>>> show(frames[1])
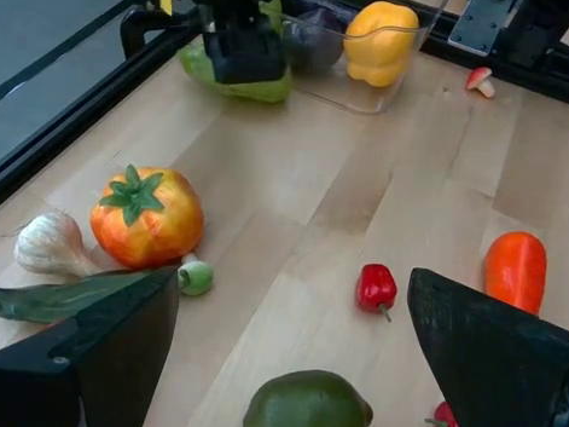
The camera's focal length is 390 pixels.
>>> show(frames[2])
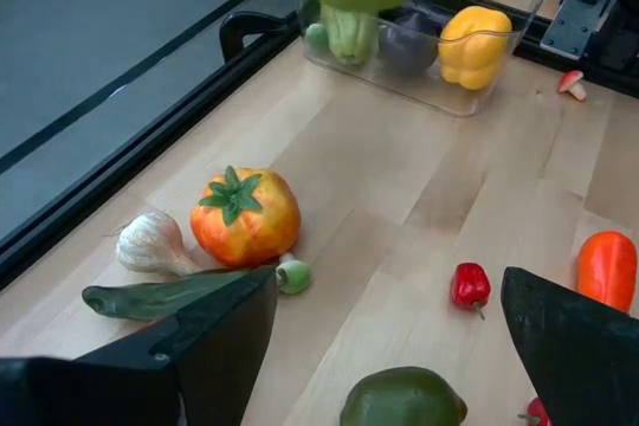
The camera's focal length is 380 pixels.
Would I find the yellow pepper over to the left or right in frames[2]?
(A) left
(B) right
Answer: (B) right
